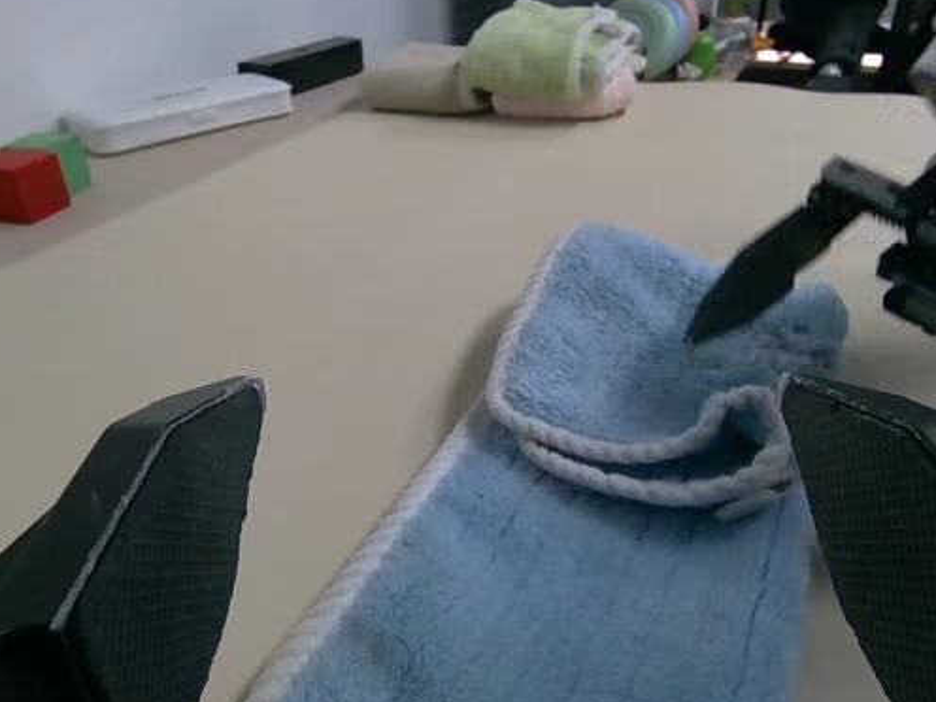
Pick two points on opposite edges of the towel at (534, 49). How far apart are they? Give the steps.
True size ≈ 16.2 cm
Edge pixels: (471, 42), (641, 61)
Size in the image = √((641 - 471)² + (61 - 42)²) = 171 px
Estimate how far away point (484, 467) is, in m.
0.25
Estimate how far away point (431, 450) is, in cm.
25.9
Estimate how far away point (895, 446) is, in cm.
7.6
